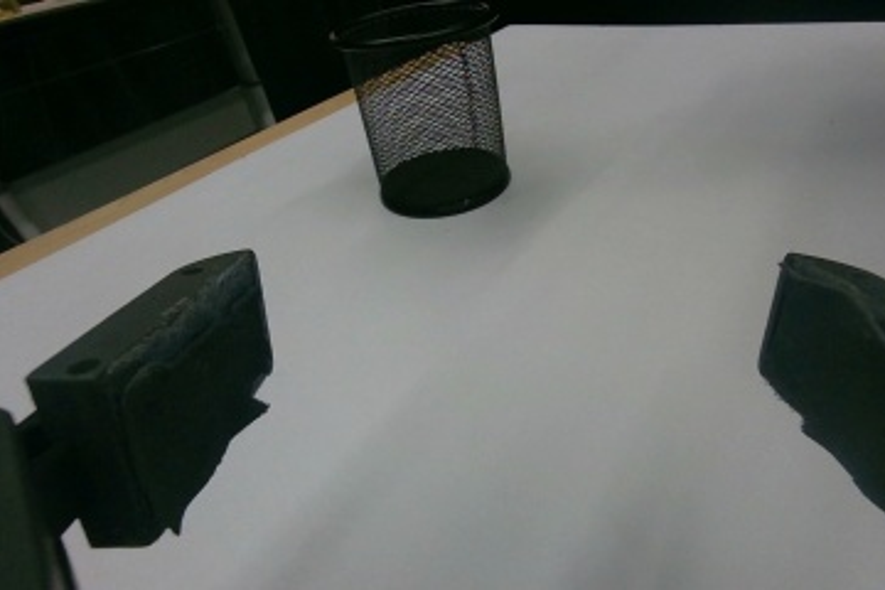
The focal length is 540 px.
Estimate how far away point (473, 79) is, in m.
0.277
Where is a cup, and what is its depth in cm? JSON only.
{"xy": [416, 47], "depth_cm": 25.8}
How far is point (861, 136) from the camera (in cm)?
32.3
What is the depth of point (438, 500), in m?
0.170
